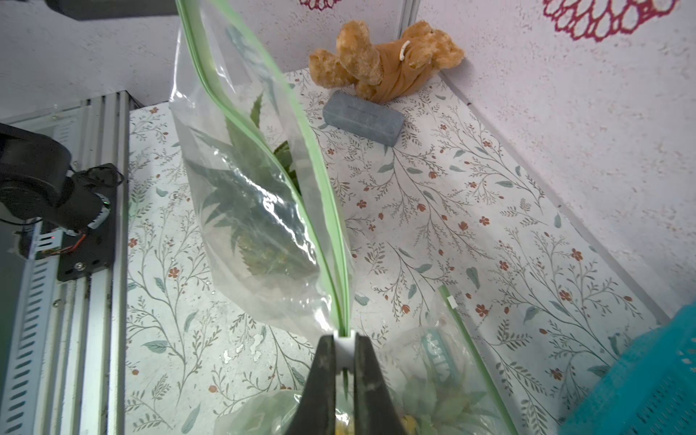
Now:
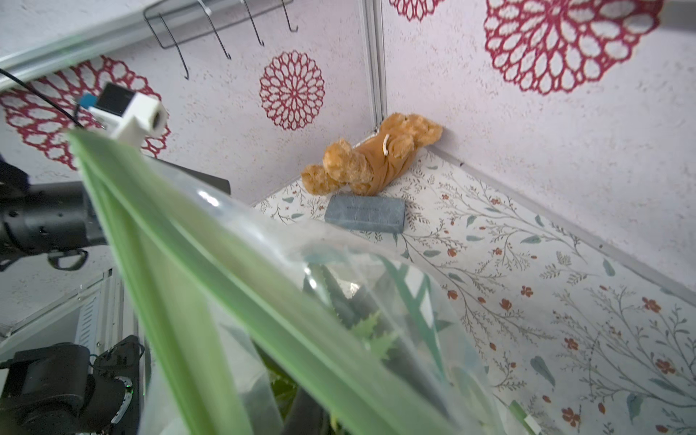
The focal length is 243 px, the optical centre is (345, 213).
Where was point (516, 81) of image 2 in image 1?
[554, 16]
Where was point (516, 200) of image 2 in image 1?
[505, 148]
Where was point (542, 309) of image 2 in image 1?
[491, 236]
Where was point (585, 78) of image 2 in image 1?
[620, 28]
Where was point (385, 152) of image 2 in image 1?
[401, 57]
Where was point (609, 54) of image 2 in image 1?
[653, 4]
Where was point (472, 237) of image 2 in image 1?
[455, 168]
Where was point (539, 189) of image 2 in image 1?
[530, 144]
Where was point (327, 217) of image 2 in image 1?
[325, 110]
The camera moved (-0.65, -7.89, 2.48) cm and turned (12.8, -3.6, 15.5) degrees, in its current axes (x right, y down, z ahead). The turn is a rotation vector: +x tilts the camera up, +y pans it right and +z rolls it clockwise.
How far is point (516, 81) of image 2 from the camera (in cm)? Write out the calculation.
In image 1: (554, 16)
Lens distortion: small, but non-square pixels can throw off triangulation
Estimated depth ≈ 41.9 cm
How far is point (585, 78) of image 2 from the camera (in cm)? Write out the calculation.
In image 1: (620, 28)
Lens distortion: small, but non-square pixels can throw off triangulation
Estimated depth ≈ 34.4 cm
